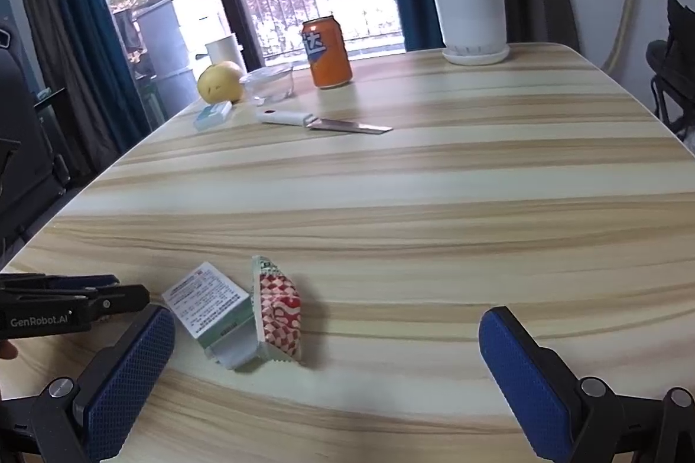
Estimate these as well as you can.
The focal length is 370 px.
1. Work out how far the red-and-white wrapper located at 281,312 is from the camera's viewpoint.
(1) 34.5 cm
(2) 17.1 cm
2
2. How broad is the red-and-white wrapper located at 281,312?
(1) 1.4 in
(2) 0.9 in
2
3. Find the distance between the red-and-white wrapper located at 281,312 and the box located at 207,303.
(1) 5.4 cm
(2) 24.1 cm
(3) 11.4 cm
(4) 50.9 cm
1
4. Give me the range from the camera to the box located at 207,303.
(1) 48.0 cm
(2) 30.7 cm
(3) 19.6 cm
3
